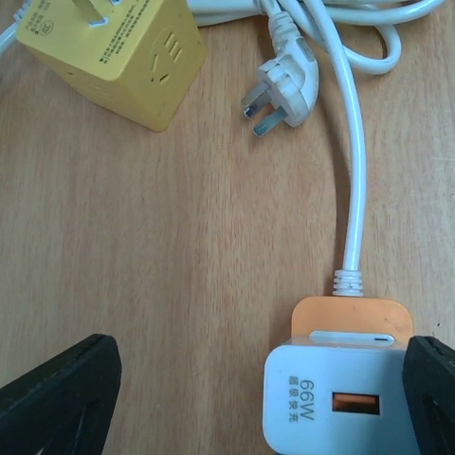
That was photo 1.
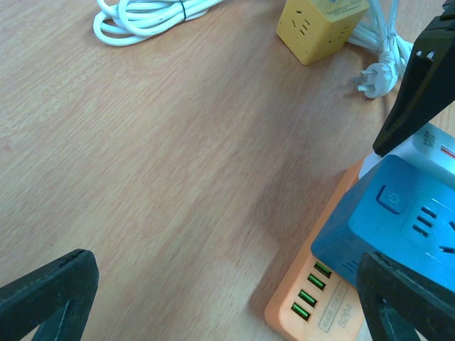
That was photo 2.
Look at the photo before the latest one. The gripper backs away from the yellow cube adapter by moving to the right.
